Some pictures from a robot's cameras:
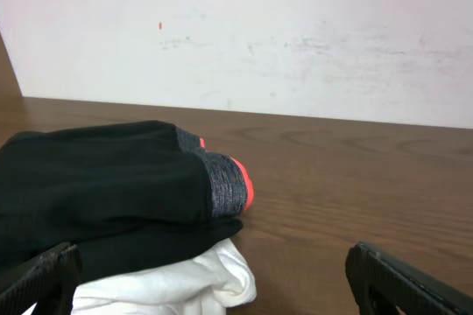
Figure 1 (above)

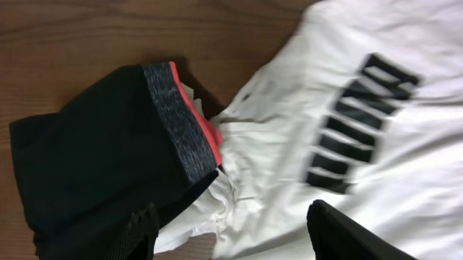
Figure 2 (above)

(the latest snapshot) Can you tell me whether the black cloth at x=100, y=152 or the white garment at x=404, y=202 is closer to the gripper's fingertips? the black cloth
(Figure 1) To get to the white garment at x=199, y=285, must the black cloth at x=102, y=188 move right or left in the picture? right
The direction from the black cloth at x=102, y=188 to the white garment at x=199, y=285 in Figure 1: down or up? down
